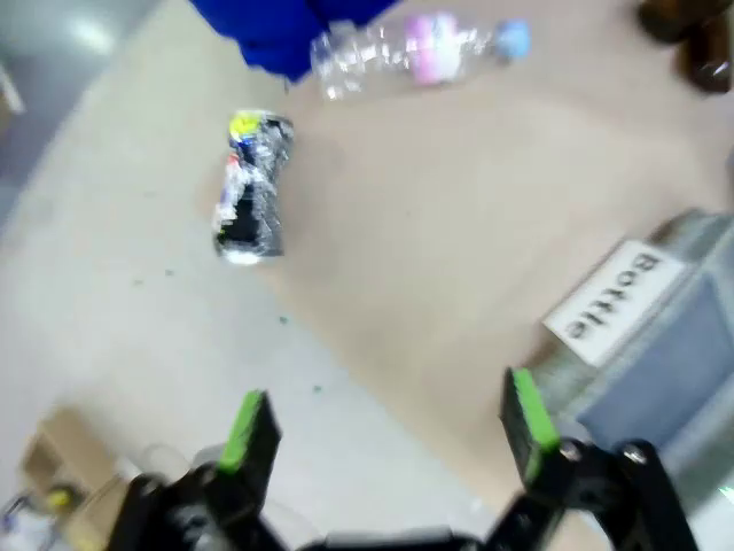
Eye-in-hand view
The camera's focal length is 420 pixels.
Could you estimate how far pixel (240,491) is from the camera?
96 mm
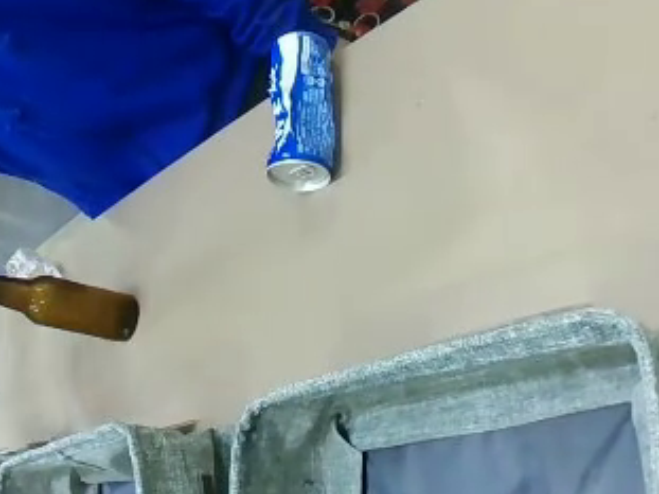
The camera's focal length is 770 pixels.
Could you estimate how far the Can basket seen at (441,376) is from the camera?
411 mm
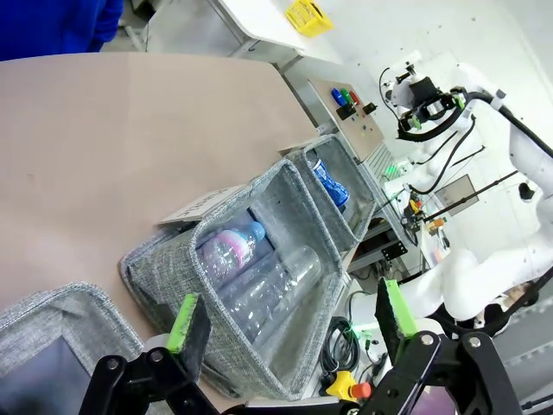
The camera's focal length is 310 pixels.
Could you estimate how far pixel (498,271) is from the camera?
614 mm
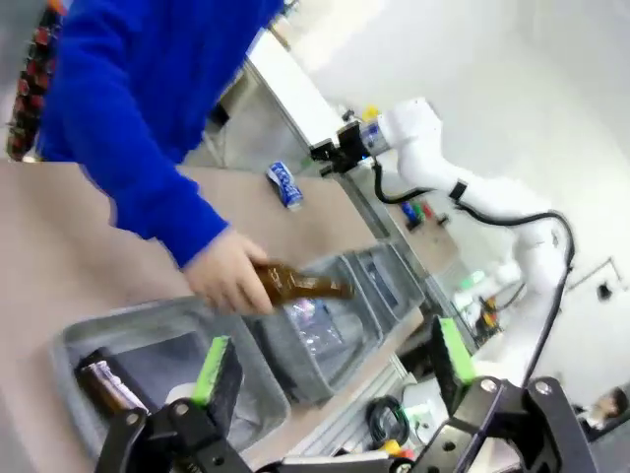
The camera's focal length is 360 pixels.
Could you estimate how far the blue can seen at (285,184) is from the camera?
955 mm
